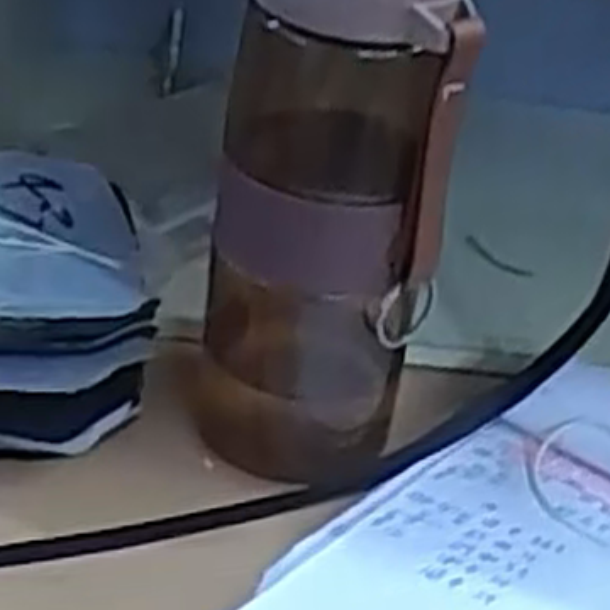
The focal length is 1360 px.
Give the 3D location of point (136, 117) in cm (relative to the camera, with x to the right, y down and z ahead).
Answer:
(-7.8, -8.7, 63.4)

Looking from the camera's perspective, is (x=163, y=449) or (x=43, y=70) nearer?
(x=163, y=449)

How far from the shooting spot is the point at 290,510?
49.2 centimetres

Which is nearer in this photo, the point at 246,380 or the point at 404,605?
the point at 404,605

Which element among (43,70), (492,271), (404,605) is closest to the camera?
(404,605)

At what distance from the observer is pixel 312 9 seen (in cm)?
40.1

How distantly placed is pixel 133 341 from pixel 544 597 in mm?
167

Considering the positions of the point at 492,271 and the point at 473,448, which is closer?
the point at 473,448

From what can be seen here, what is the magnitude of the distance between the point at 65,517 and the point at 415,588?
0.125 m

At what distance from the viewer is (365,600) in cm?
44.0

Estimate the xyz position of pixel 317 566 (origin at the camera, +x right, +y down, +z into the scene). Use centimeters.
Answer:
(0.4, 8.9, 45.8)

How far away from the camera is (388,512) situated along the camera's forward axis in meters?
0.484

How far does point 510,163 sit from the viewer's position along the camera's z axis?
81.9 centimetres

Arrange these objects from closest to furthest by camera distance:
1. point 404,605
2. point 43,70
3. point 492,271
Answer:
point 404,605 → point 492,271 → point 43,70

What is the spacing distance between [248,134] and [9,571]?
17.6 centimetres

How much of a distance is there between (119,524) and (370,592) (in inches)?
3.77

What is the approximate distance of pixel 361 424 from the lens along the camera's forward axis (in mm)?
511

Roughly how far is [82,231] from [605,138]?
40.4 centimetres

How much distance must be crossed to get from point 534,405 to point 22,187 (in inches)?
8.28

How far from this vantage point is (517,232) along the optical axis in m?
0.881

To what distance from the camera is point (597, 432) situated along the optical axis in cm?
51.2

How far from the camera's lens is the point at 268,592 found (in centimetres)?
44.6

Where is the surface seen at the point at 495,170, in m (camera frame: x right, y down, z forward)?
(0.115, -0.081, 0.826)
